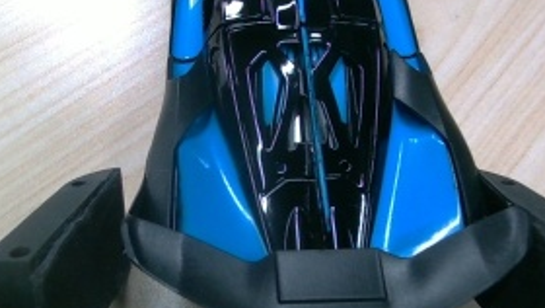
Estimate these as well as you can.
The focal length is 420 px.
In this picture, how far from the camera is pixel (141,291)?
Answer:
96 millimeters.
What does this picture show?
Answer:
It shows a close view from above of what looks like a blue and black toy car on a light wood-grained surface, with dark gripper parts at the lower corners.
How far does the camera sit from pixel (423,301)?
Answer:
63 millimeters.
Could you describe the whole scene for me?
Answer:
A shiny blue and black object that looks like a toy car rests on a pale surface with a wood-like grain. Dark gripper parts reach in from the lower left and lower right corners. A matte black band curves around the near end of the object, and glossy black panels run along its middle.
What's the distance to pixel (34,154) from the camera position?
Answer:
113 millimeters.
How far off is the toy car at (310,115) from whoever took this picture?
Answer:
81 millimeters.
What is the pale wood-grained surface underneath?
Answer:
It is underneath a glossy blue and black object that looks like a toy car.
